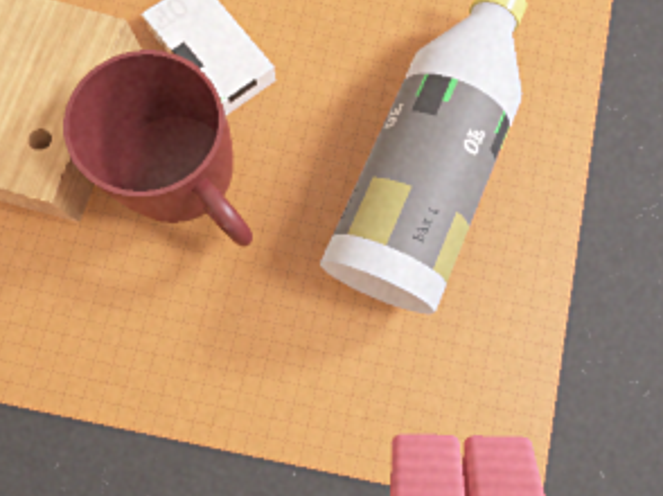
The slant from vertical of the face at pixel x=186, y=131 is 89 degrees.
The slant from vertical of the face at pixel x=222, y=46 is 90 degrees.
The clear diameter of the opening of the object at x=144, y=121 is 70 mm.
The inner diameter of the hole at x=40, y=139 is 12 mm.
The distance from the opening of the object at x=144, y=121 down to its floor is 65 mm.
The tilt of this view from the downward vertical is 12 degrees.
